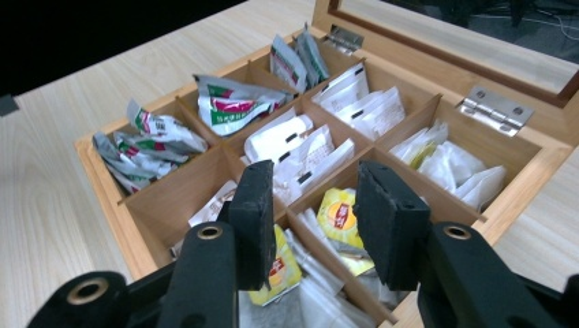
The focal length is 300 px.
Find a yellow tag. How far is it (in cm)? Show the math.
Location: (336, 217)
Endpoints: (333, 188), (341, 241)
Span in the image = sqrt((341 - 333)^2 + (241 - 188)^2) = 54 px
Physical span: about 3.0 cm
Distance from the camera = focal length * physical span / span in the image = 300 * 3.0 / 54 = 16.7 cm
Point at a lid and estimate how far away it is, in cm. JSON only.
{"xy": [525, 84], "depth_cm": 18.3}
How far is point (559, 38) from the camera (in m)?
1.454
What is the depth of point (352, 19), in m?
0.259
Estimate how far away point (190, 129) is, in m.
0.235
